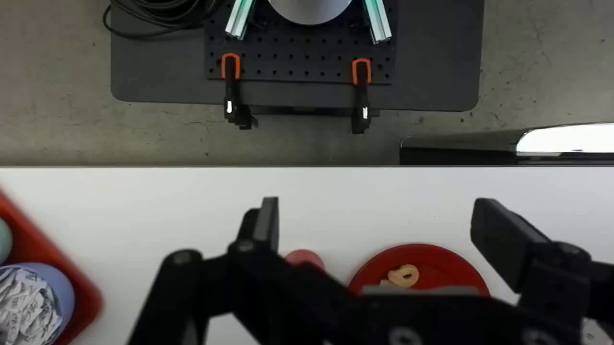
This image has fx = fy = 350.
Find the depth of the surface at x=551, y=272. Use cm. about 9.8 cm
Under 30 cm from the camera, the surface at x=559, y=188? no
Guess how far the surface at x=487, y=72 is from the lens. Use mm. about 1464 mm
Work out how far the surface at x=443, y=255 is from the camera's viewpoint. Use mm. about 598 mm
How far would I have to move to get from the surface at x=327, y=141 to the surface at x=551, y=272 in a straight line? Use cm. about 140.6 cm
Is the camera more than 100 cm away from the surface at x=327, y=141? yes
